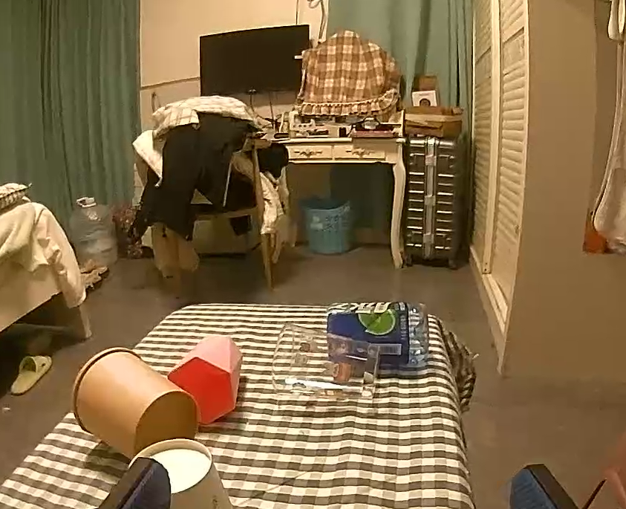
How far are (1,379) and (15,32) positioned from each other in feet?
9.283

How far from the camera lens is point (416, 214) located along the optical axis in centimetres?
240.7

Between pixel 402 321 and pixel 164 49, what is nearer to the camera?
pixel 402 321

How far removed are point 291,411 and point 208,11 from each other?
3084 millimetres

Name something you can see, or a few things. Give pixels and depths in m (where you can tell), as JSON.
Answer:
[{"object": "clear box", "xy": [328, 359]}, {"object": "blue pack", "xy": [380, 328], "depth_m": 0.473}]

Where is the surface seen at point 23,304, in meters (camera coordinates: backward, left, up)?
(-1.408, 1.044, -0.131)

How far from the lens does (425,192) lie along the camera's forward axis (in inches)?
92.43

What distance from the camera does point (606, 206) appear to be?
1.122 meters

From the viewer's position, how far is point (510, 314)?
1302 millimetres

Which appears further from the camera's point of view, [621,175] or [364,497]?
[621,175]

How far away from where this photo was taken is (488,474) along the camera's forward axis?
0.937 m

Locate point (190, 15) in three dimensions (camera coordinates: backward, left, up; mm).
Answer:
(-2828, 860, 1698)

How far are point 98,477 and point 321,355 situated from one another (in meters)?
0.233

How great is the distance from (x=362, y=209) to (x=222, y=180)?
1227 mm

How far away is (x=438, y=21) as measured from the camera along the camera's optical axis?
97.46 inches

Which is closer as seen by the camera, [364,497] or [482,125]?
[364,497]

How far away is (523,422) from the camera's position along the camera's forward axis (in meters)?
1.116

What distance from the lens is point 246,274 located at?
2.460 metres
